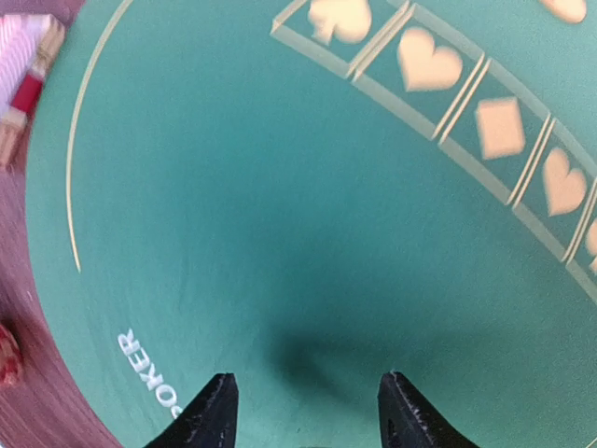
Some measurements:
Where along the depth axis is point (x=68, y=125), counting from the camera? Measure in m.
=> Measured from the camera, point (x=68, y=125) is 0.13 m away.
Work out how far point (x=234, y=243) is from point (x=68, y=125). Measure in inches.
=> The Euclidean distance from point (x=234, y=243) to point (x=68, y=125) measures 4 in.
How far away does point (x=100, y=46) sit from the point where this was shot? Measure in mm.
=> Point (x=100, y=46) appears at a camera distance of 128 mm.
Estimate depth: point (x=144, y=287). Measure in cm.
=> The distance from the camera to point (x=144, y=287) is 12 cm.
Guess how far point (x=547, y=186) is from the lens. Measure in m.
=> Relative to the camera, point (x=547, y=186) sits at a depth of 0.12 m.
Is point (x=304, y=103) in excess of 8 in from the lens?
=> no
